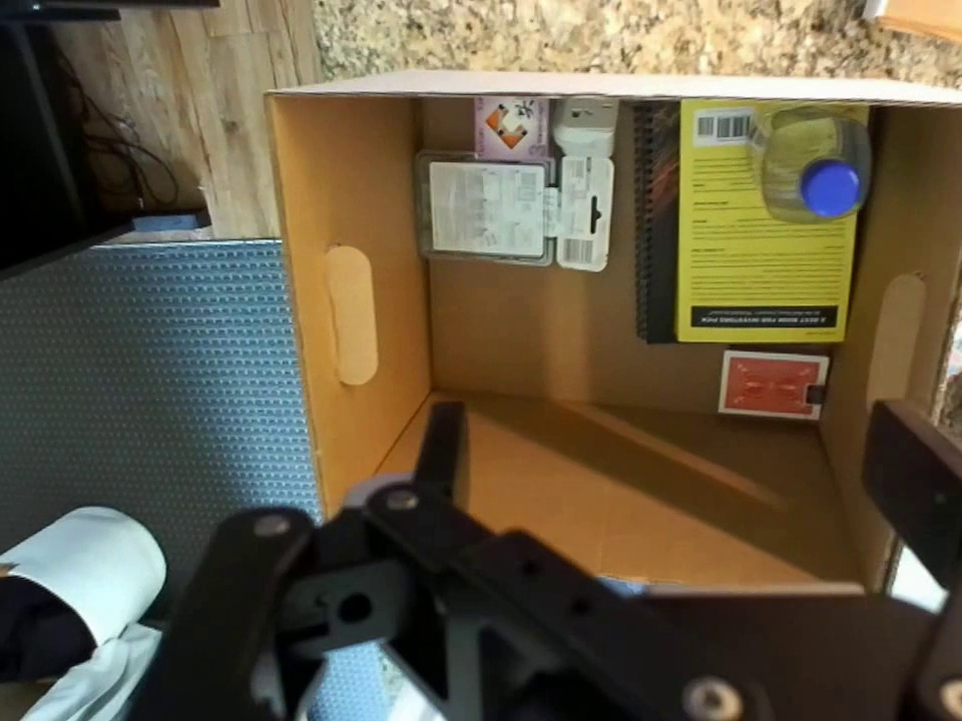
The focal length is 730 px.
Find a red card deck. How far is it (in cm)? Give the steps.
Pixel: (770, 383)
Endpoints: (720, 380), (823, 388)
Size in pixels = √((823 − 720)² + (388 − 380)²) = 103 px
Real size ≈ 9.2 cm
Distance = focal length × real size / size in pixels = 730 × 9.2 / 103 = 65.2 cm
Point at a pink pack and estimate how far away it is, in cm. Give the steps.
Pixel: (513, 126)
Endpoints: (475, 129), (547, 129)
Size in pixels = 547 − 475 = 72 px
Real size ≈ 5.8 cm
Distance = focal length × real size / size in pixels = 730 × 5.8 / 72 = 58.8 cm
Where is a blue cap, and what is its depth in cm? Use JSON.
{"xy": [828, 187], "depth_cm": 40.9}
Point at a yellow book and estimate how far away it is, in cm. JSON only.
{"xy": [761, 279], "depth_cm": 61.8}
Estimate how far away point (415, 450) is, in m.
0.654
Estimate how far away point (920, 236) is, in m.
0.449
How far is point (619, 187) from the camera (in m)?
0.642
